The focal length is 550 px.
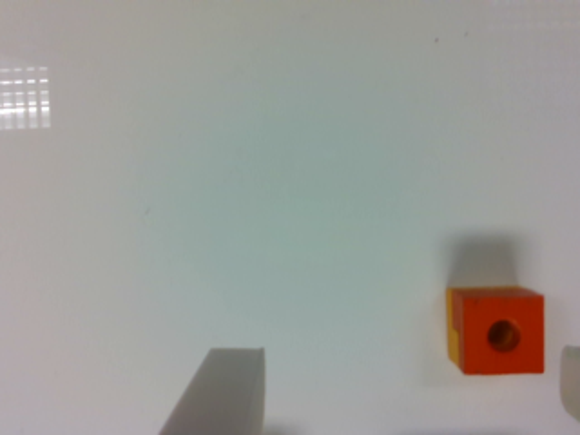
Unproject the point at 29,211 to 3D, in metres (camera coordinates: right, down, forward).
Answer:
(-0.142, -0.003, 0.305)

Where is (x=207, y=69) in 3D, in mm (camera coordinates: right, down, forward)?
(-45, -79, 300)

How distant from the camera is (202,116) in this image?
0.301 metres

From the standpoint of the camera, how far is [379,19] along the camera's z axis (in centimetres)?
29.8

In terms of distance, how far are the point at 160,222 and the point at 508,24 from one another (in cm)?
21.4

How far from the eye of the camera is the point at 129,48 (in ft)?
0.983

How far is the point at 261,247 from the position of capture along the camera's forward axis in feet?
0.999

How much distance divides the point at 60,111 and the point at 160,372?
15.2 centimetres

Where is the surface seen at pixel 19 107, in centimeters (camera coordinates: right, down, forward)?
(-14.7, -5.8, 30.2)

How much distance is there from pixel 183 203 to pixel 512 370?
18.9 cm

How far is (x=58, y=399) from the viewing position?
1.017 feet

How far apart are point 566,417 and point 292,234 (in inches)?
7.14

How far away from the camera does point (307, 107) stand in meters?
0.300

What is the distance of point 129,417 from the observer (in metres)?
0.310

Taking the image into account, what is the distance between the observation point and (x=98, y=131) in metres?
0.302

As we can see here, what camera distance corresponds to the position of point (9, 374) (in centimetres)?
31.0

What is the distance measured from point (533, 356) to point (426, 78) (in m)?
0.152

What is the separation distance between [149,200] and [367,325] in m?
0.138

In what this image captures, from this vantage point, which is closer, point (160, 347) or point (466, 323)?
point (466, 323)

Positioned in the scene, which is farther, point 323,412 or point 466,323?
point 323,412

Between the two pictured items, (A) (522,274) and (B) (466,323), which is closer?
(B) (466,323)
